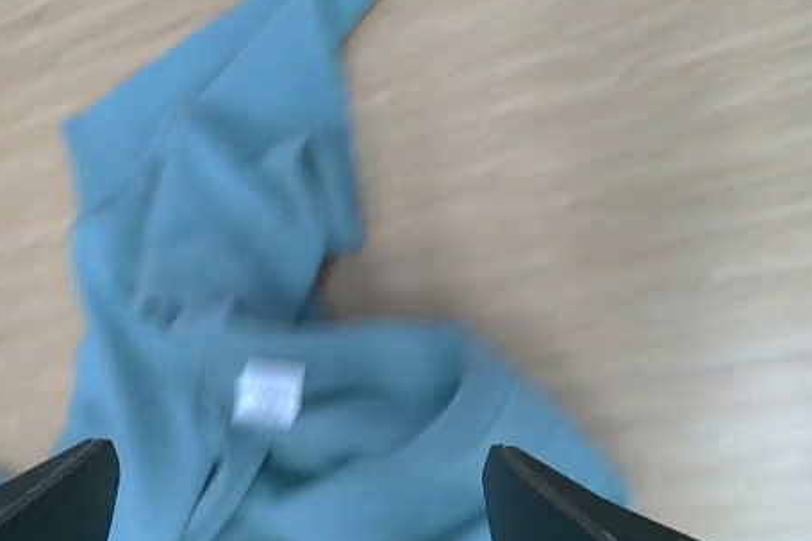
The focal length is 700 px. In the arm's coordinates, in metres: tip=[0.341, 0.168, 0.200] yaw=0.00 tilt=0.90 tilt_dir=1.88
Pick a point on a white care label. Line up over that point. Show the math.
White care label: at (266, 393)
Spot straight below the gripper: (435, 409)
Error right in the picture ~ -0.071 m
Error up in the picture ~ 0.005 m
Picture right, in the arm's axes = (cos(yaw), sin(yaw)) = (cos(0.00), sin(0.00)) = (1.000, 0.000)
Picture up, in the arm's axes = (-sin(yaw), cos(yaw)) = (0.000, 1.000)
Move = error right * picture right + error up * picture up = -0.071 * (1.000, 0.000) + 0.005 * (0.000, 1.000) = (-0.071, 0.005) m
Goal = tip + move = (0.341, 0.168) + (-0.071, 0.005) = (0.270, 0.173) m
Length of the move = sqrt((-0.071)**2 + 0.005**2) = 0.071 m
Lined up to begin with (within 0.02 m)? 0.071 >= 0.02, so no
